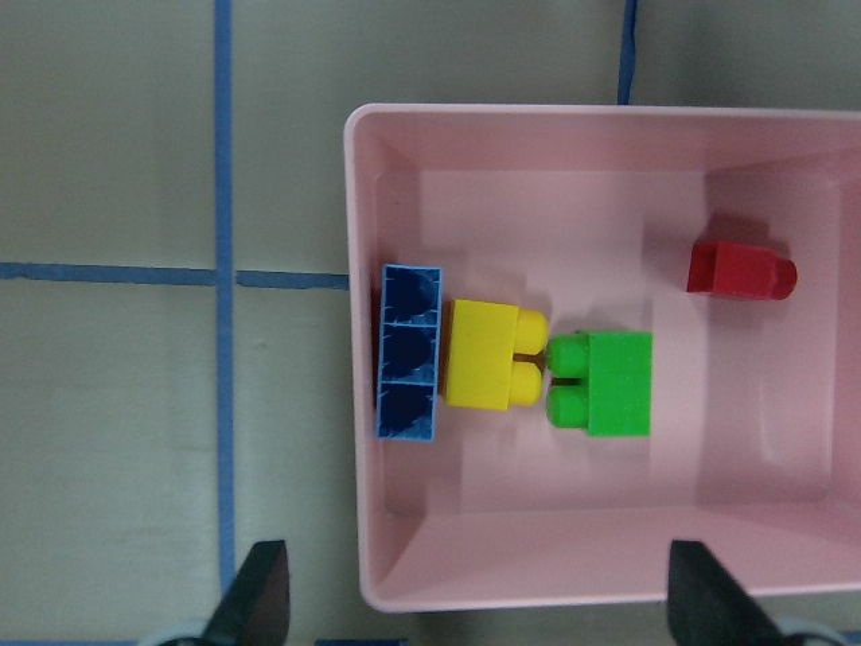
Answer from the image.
Give the depth of the red block relative to the camera.
I'd estimate 0.394 metres.
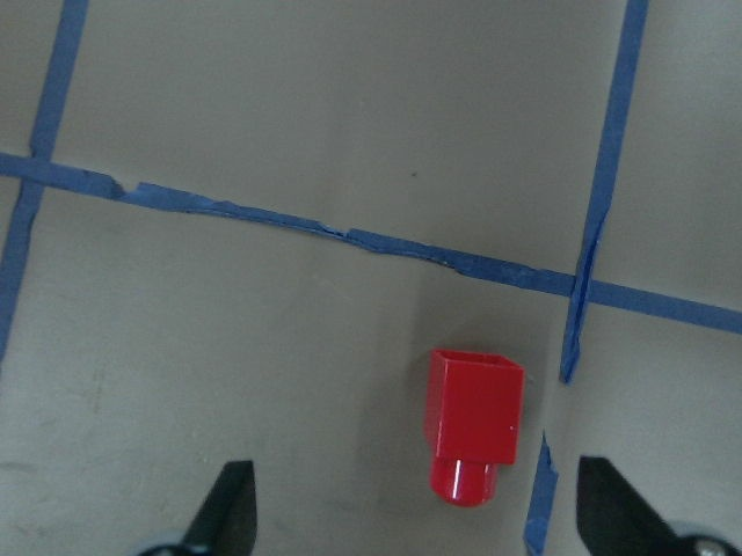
Give the depth of the red block relative to the camera.
I'd estimate 0.201 metres.
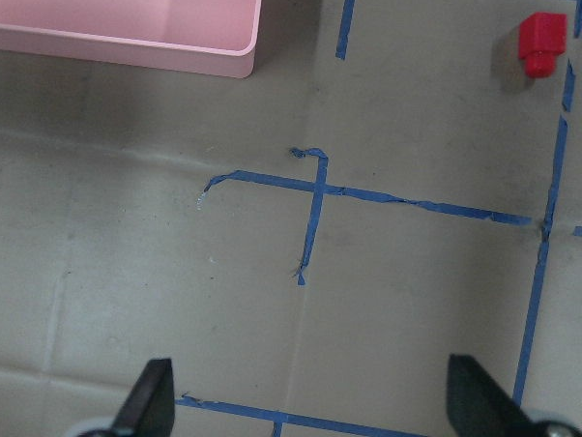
Give the depth of the red block relative to the camera.
I'd estimate 0.429 metres.
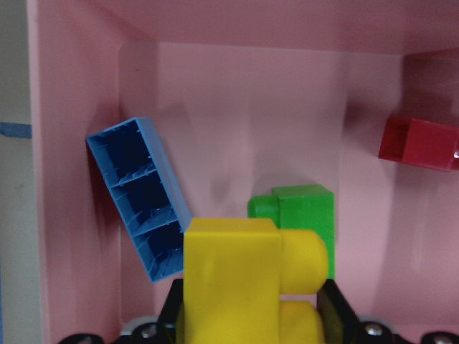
Give the depth of the red block relative to the camera.
I'd estimate 0.224 metres.
